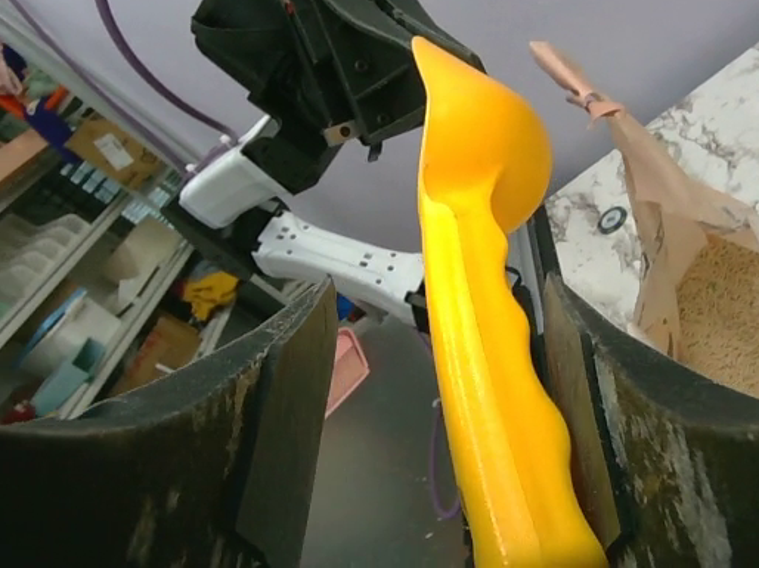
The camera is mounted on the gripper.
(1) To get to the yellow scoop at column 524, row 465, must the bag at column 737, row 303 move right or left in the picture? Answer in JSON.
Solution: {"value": "left"}
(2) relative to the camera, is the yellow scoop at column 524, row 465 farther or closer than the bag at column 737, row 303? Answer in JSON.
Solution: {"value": "closer"}
